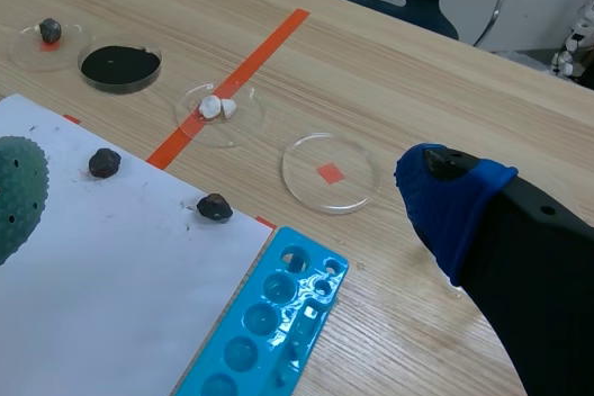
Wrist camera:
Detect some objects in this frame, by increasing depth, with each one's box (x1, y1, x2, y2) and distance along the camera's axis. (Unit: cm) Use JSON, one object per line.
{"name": "black rock", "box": [197, 194, 233, 222], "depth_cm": 36.2}
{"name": "black rock", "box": [89, 148, 122, 179], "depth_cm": 38.0}
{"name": "clear glass petri dish", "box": [282, 133, 379, 215], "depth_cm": 41.8}
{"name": "red plastic object", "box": [317, 162, 344, 184], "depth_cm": 41.9}
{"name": "white stone", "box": [198, 94, 222, 120], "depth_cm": 44.2}
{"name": "white stone", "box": [220, 99, 237, 119], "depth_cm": 44.8}
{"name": "clear glass petri dish", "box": [176, 83, 264, 147], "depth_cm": 45.1}
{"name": "petri dish with black powder", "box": [79, 35, 162, 94], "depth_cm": 48.7}
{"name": "black rock", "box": [39, 18, 62, 44], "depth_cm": 49.1}
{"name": "clear glass petri dish", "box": [8, 18, 92, 71], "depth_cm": 49.2}

